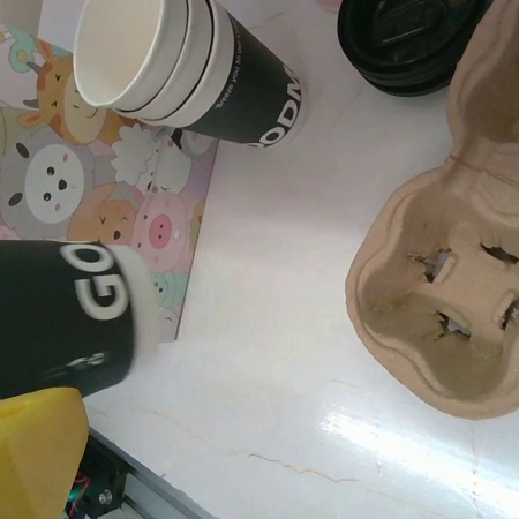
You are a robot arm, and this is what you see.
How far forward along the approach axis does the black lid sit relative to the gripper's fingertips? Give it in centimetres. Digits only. 23.9
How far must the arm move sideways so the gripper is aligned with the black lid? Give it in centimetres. right: 5.9
